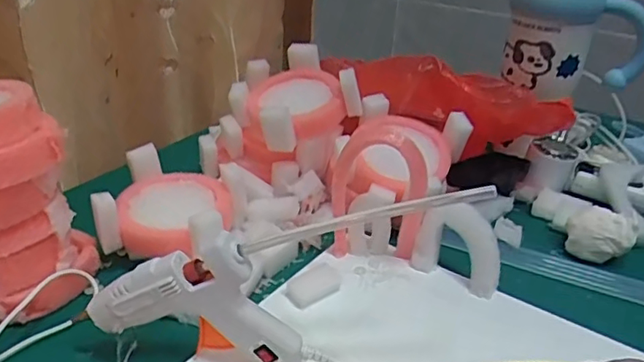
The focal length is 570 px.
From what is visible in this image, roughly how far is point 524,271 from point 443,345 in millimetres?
138

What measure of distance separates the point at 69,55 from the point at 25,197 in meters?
0.242

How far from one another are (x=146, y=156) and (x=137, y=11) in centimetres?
29.3

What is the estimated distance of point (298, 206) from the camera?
56.3 centimetres

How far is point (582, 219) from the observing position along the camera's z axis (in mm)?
535

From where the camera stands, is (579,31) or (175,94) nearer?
(579,31)

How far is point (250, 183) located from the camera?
54.2cm

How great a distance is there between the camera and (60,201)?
44.4 cm

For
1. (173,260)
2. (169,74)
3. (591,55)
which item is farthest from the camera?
(169,74)

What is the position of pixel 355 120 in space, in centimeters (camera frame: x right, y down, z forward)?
(3.4, -6.1, 57.5)

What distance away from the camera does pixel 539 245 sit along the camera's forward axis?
55.9cm

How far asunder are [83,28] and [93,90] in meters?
0.069

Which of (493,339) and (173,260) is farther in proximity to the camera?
(493,339)

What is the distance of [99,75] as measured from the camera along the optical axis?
0.636 metres

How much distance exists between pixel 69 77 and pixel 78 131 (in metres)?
0.061

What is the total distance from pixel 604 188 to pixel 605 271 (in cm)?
12.9

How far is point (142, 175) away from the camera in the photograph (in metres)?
0.534

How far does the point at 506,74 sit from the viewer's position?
69.1 centimetres

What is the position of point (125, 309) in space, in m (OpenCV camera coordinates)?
(-0.129, 0.085, 0.372)

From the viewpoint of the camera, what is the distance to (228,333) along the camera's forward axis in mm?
378

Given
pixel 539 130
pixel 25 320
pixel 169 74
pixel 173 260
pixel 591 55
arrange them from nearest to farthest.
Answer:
pixel 173 260
pixel 25 320
pixel 539 130
pixel 591 55
pixel 169 74

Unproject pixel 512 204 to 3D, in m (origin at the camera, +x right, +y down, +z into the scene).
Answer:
(0.206, 0.026, 0.610)

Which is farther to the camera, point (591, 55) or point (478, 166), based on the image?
point (591, 55)
